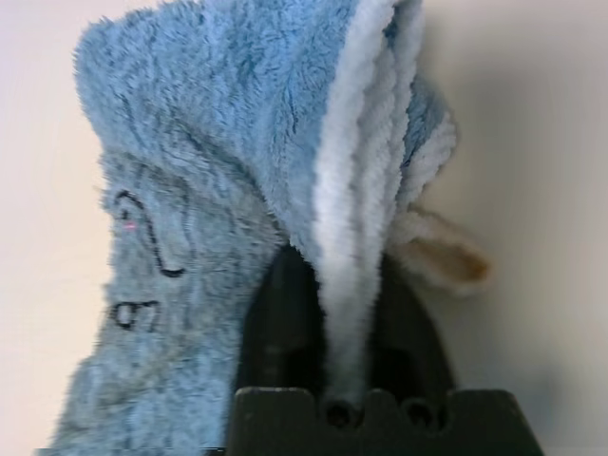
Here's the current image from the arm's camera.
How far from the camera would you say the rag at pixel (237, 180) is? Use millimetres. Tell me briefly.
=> 133mm, roughly.
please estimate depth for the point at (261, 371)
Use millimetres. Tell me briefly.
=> Depth: 77mm.
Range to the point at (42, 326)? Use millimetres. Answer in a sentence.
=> It's 172mm away.
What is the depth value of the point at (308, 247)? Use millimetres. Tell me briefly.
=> 103mm, roughly.
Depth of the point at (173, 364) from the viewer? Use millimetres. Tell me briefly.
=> About 137mm.
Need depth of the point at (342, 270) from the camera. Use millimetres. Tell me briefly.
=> About 97mm.
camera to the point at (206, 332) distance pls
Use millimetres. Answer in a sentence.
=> It's roughly 135mm from the lens.
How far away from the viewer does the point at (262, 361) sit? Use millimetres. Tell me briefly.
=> Depth: 79mm.
